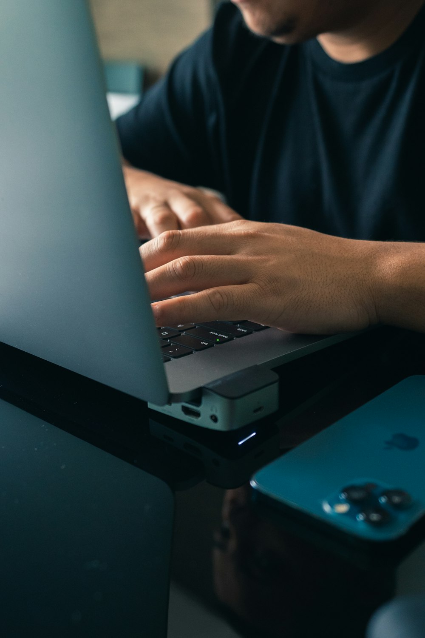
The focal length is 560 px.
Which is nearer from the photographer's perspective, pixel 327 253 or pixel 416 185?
pixel 327 253

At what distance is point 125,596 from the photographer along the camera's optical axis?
0.29 m

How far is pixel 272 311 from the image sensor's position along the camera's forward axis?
54cm

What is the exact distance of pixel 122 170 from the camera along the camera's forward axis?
0.35 m

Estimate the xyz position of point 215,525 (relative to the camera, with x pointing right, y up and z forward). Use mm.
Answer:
(2, -123, 335)

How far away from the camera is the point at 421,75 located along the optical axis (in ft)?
3.34

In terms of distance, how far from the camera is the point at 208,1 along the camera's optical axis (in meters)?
2.23

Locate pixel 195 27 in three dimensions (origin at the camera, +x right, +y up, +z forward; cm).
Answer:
(-7, 120, 232)

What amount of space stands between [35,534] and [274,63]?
1160mm

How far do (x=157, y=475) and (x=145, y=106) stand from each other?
3.89 ft

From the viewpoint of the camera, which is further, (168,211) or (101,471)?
(168,211)

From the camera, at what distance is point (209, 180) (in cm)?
147

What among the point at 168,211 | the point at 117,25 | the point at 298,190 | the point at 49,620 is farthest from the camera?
the point at 117,25

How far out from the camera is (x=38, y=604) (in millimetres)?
287

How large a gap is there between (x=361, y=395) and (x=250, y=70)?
0.96 metres

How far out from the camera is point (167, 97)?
1.36 meters

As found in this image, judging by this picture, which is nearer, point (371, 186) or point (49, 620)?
point (49, 620)

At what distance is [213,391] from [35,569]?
16 centimetres

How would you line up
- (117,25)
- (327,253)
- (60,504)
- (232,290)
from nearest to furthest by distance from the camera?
(60,504) → (232,290) → (327,253) → (117,25)

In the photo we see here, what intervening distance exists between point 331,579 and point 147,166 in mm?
1262

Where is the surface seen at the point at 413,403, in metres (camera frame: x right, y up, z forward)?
(0.16, -0.07, 0.46)

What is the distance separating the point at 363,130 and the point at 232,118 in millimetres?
307

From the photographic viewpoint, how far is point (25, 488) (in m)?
0.39
